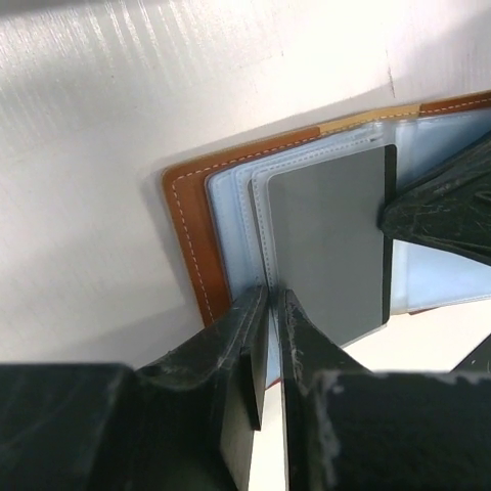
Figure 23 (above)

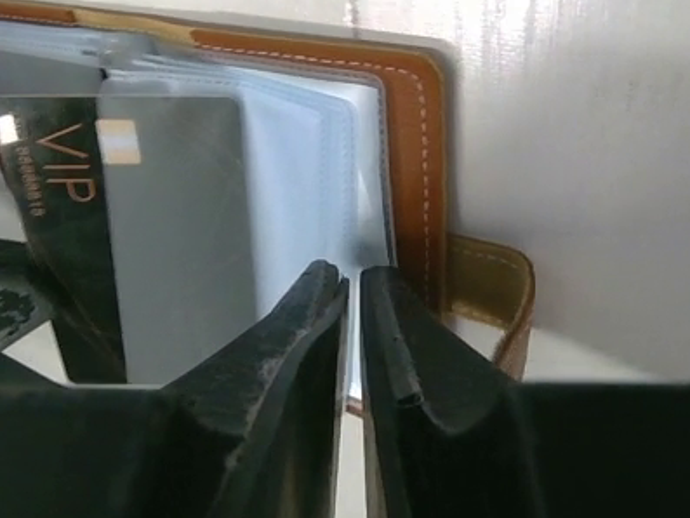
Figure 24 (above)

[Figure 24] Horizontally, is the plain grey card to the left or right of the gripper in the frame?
left

